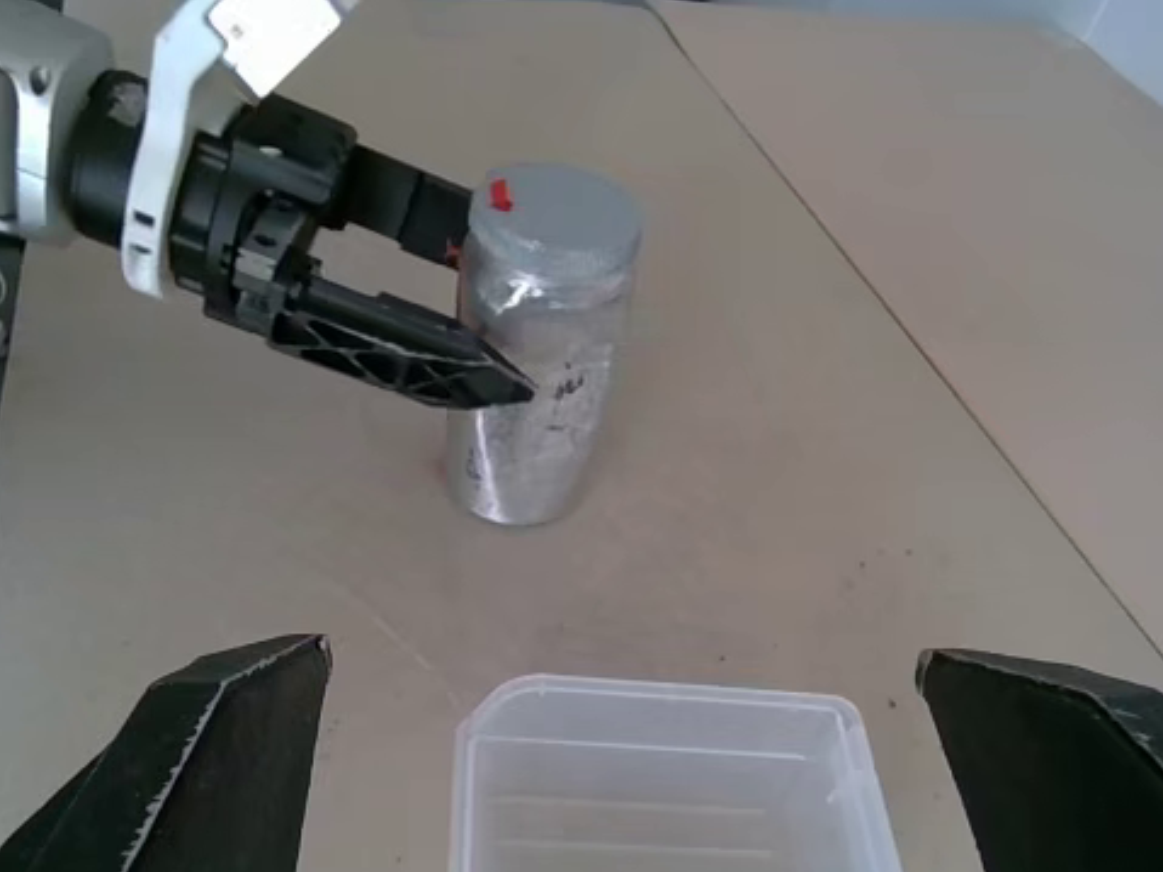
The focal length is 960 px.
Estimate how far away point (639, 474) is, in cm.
36.8
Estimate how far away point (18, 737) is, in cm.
26.1
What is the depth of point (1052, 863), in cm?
8.0
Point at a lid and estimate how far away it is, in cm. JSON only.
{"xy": [554, 222], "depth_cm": 26.8}
